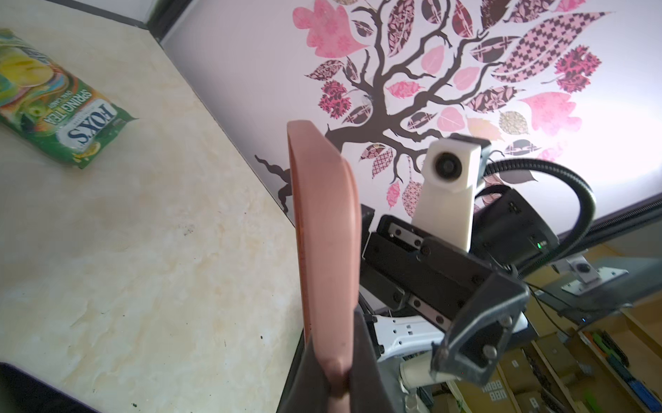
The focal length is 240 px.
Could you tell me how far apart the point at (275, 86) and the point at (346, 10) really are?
About 235 mm.
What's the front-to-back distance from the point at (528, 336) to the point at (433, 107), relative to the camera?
About 140 mm.
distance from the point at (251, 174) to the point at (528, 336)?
About 658 mm.
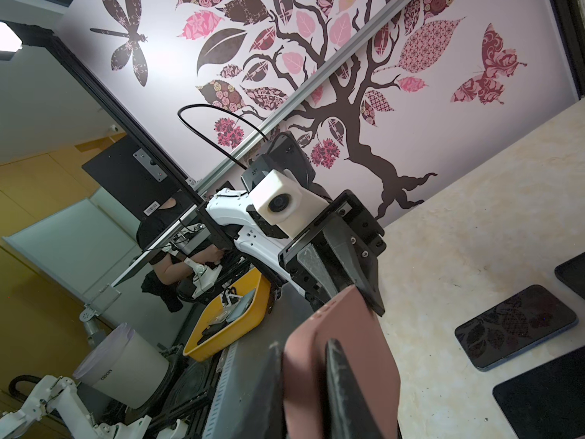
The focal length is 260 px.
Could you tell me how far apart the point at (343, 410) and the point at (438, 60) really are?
About 799 mm.
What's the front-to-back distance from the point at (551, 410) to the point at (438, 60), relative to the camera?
About 339 mm.
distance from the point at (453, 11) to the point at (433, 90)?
About 166 mm.
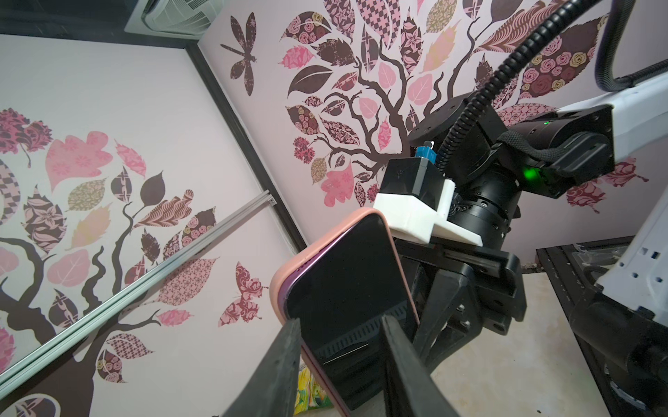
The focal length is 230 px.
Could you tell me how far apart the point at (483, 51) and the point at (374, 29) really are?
About 243 mm.
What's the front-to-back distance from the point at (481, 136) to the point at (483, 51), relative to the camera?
About 279 mm.
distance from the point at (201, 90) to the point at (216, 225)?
About 438 mm.
